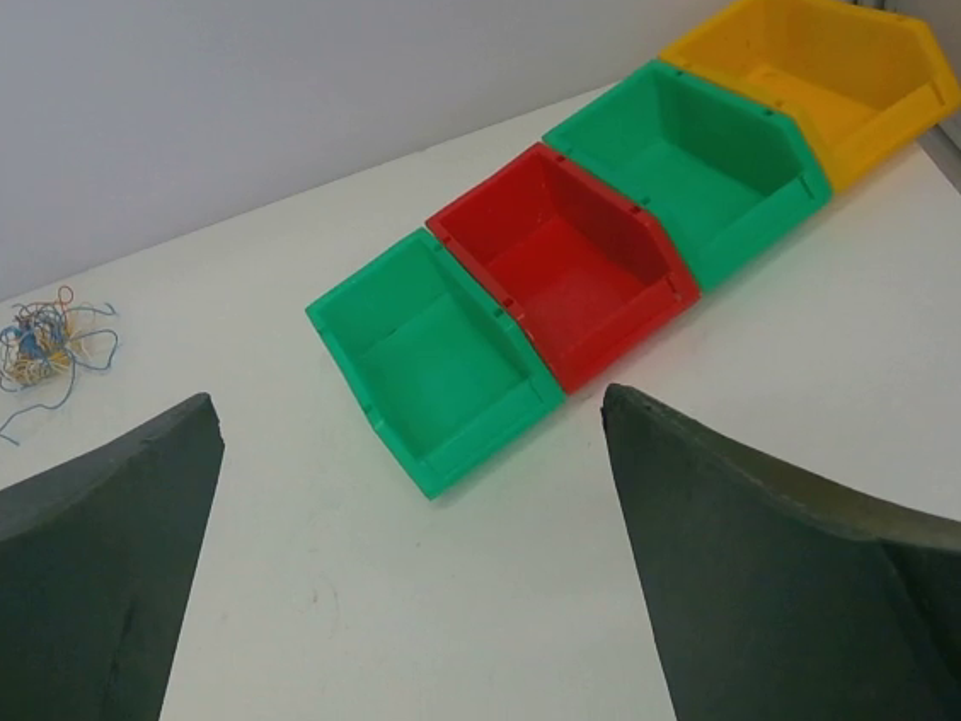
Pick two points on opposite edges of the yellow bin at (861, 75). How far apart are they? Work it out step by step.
Real size ≈ 17.9 cm
Edge pixels: (740, 0), (917, 133)
Size in pixels = √((917 − 740)² + (133 − 0)²) = 221 px
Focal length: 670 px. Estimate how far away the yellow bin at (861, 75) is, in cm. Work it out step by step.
Distance from the camera = focal length × real size / size in pixels = 670 × 17.9 / 221 = 54.3 cm
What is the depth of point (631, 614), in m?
0.392
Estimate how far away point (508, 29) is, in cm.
63.1
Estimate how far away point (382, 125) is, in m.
0.710
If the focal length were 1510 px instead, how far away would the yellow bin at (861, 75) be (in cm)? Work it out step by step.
Distance from the camera = focal length × real size / size in pixels = 1510 × 17.9 / 221 = 122.3 cm
